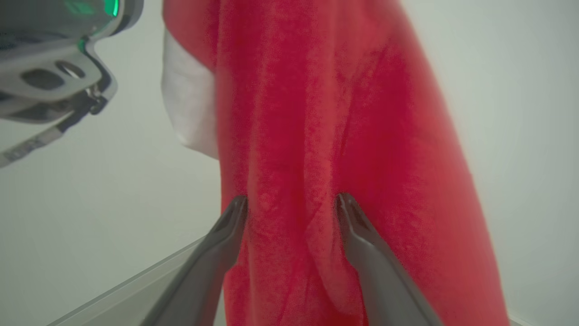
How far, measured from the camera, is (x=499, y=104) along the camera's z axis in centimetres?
36.7

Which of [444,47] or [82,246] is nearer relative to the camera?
[444,47]

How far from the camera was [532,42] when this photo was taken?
1.010 ft

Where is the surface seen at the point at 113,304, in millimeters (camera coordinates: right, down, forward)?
(-489, 347, 603)

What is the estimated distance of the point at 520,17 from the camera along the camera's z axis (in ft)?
1.01

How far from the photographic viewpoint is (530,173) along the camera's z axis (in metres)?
0.37

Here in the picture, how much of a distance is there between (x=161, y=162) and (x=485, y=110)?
2.120 ft

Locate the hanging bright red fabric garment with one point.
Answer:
[316, 113]

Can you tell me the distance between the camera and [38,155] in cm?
37.3

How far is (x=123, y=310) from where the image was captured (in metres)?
0.62

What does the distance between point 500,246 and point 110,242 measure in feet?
2.78

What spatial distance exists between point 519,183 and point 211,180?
652 mm

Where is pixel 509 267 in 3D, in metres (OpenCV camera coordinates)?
(0.463, 0.183, 0.446)

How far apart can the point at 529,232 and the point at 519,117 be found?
8.61 inches

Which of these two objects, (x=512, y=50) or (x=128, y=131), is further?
(x=128, y=131)

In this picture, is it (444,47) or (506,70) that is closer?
(506,70)

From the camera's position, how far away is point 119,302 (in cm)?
61.8

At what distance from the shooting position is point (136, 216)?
1.650ft
